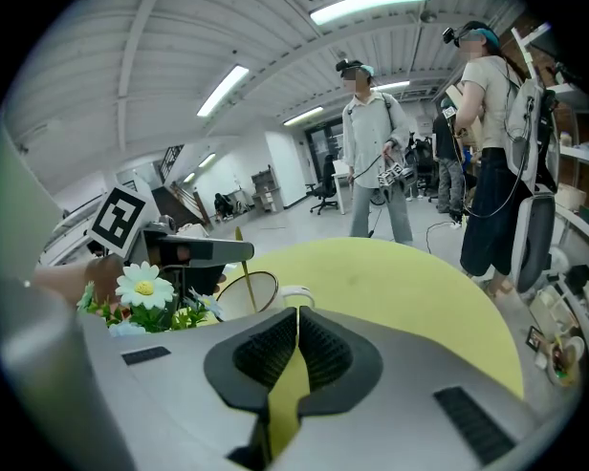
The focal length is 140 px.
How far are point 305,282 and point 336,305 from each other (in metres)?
0.104

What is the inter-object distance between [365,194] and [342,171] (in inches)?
59.29

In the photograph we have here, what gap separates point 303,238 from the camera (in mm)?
2434

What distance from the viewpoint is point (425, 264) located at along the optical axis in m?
0.246

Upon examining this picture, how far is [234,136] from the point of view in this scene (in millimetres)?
4026

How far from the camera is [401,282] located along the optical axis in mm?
240

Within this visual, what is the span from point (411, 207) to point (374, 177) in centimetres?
188.8

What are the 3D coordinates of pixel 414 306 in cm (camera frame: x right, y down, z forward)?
(20.2, 11.9, 18.8)

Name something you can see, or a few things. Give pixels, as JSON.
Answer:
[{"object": "spoon", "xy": [247, 279]}]

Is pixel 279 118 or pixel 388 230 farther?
pixel 279 118

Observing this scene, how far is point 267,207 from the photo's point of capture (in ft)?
15.790

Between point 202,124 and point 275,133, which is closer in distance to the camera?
point 202,124

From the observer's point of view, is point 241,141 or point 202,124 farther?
point 241,141

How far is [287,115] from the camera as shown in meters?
4.012

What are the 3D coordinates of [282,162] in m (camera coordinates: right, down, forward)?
(-0.397, -2.384, 4.470)

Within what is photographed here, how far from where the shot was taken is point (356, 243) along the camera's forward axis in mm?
409

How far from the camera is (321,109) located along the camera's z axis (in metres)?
3.273

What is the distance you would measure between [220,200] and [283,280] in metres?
5.062
